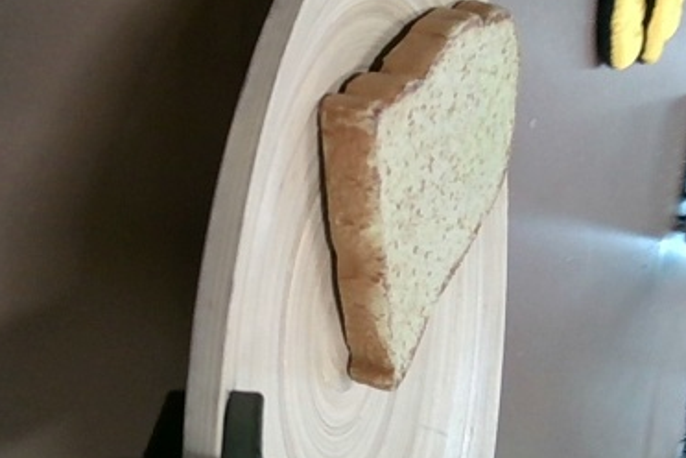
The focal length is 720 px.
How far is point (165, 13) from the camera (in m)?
0.21
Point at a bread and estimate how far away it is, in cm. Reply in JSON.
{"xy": [415, 137], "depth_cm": 23.9}
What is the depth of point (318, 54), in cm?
20.1
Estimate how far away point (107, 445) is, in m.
0.22
